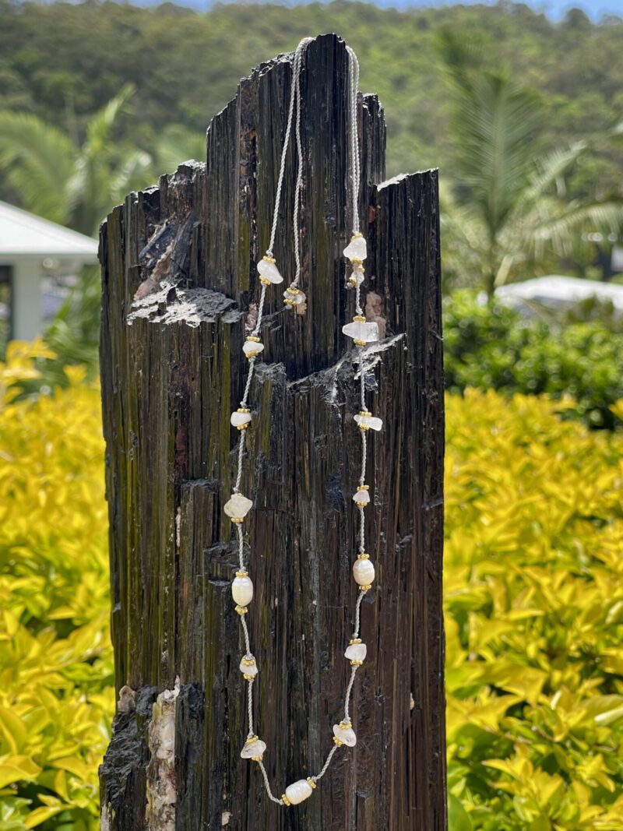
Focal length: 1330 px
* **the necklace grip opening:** 52 millimeters.
